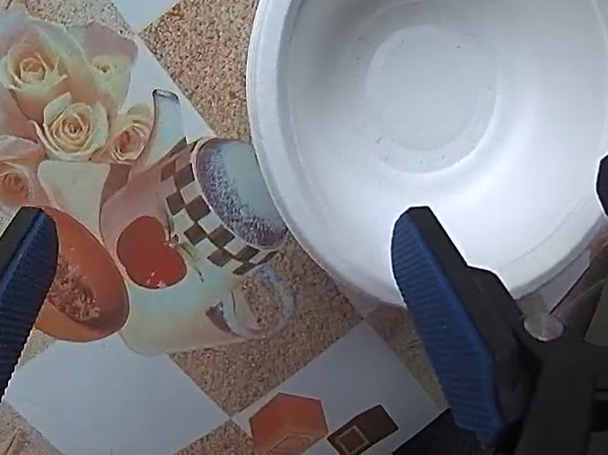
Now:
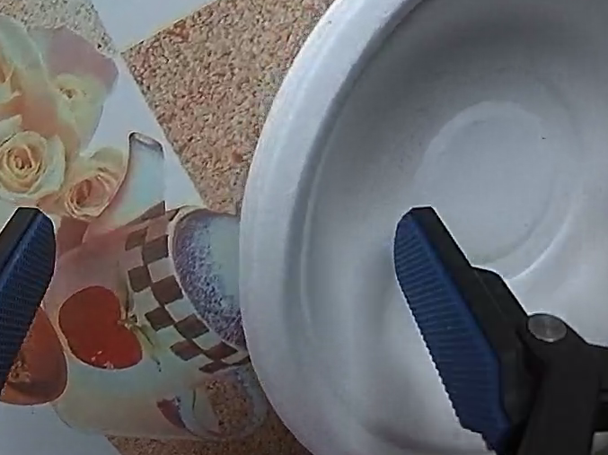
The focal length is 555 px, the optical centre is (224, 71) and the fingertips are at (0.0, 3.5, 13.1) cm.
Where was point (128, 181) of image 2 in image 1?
[157, 127]
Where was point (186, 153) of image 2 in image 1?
[195, 98]
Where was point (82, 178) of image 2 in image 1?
[121, 130]
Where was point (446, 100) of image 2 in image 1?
[375, 29]
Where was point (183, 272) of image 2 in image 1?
[208, 191]
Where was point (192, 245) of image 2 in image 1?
[211, 168]
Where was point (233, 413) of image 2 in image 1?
[267, 308]
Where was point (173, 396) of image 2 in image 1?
[217, 302]
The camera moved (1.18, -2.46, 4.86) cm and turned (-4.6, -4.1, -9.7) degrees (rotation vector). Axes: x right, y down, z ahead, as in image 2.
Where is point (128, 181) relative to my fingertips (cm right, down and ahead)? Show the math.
Match in image 1: (157, 127)
Lens distortion: small
Corrected for the turn = (157, 127) rotated by (4.6, 4.1, 9.7) degrees = (192, 74)
Disparity in y = 74 - 181 = -107 px
Pixels from centre = 74 - 71 = 3 px
Depth = (focal length * move down - pixels from centre * move ahead) / disparity = (555 * (-2.46) - 3 * 4.86) / (-107) = (-1365.3 - 14.58) / (-107) = -1379.88 / (-107) = 12.9 cm
Right of the camera = (x - centre x) * depth / focal length = (128 - 224) * 12.9 / 555 = -2.2 cm
Down from the camera = (y - centre y) * depth / focal length = (181 - 71) * 12.9 / 555 = 2.6 cm
From the fingertips = (right, down, depth) - fingertips = (-2.2, 2.6, 12.9) - (0.0, 3.5, 13.1) = (-2.2, -0.9, -0.2) cm
Between the fingers? maybe
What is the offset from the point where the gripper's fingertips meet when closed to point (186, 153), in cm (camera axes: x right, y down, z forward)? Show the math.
Match in image 1: (195, 98)
Lens distortion: small
Corrected for the turn = (195, 98) rotated by (4.6, 4.1, 9.7) degrees = (234, 52)
Disparity in y = 52 - 153 = -101 px
Pixels from centre = 52 - 71 = -19 px
Depth = (focal length * move down - pixels from centre * move ahead) / disparity = (555 * (-2.46) - (-19) * 4.86) / (-101) = (-1365.3 - (-92.34)) / (-101) = -1272.96 / (-101) = 12.6 cm
Right of the camera = (x - centre x) * depth / focal length = (186 - 224) * 12.6 / 555 = -0.9 cm
Down from the camera = (y - centre y) * depth / focal length = (153 - 71) * 12.6 / 555 = 1.9 cm
From the fingertips = (right, down, depth) - fingertips = (-0.9, 1.9, 12.6) - (0.0, 3.5, 13.1) = (-0.9, -1.6, -0.5) cm
Between the fingers? maybe
